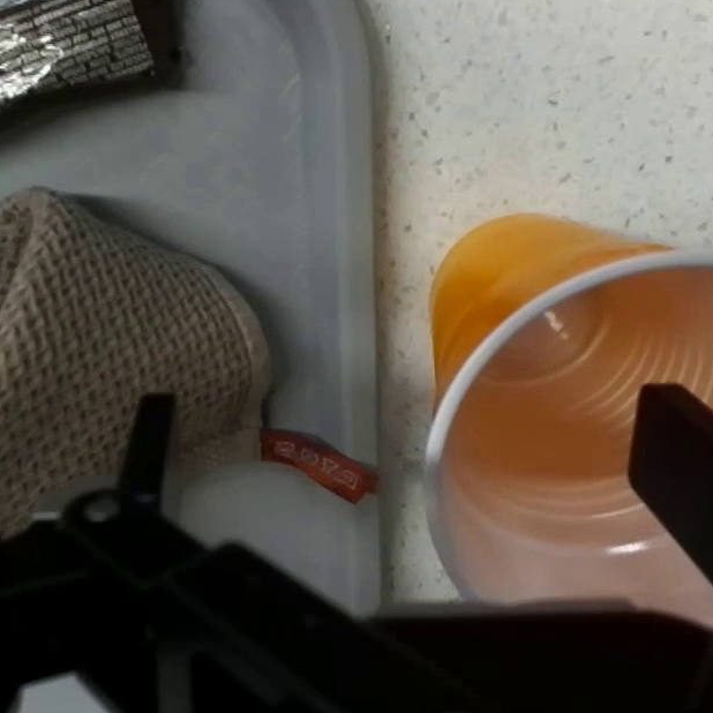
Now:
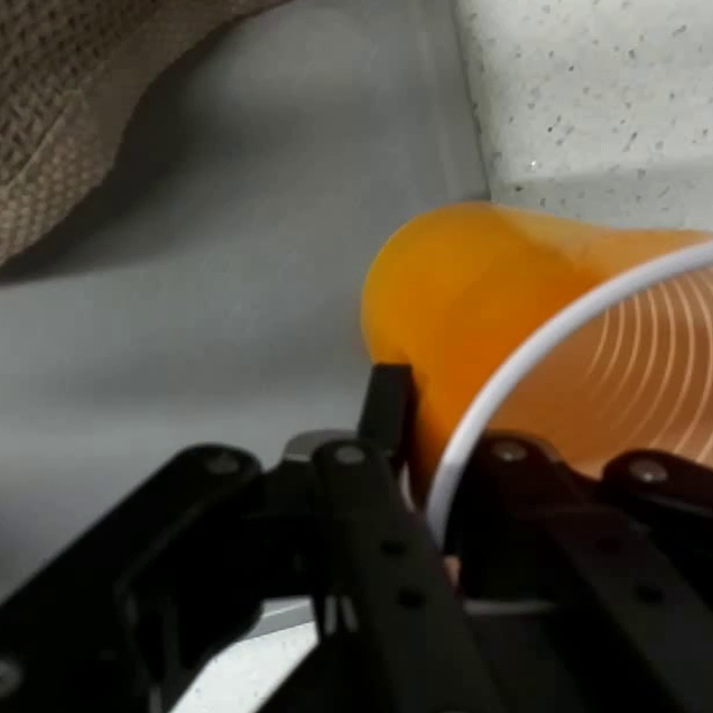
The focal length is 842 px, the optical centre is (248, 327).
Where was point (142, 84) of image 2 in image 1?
hidden
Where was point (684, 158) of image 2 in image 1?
hidden
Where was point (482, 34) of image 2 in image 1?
[409, 522]
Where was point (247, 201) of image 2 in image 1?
hidden
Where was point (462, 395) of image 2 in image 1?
out of view
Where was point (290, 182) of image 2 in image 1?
hidden
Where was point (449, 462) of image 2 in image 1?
out of view
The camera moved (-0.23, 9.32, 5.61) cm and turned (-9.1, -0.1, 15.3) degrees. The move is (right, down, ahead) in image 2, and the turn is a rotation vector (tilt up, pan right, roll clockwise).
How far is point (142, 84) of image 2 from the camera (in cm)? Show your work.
In image 1: hidden, so can't triangulate
Estimated depth ≈ 21.5 cm
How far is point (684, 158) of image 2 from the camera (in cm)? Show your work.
In image 1: hidden, so can't triangulate
Estimated depth ≈ 27.8 cm
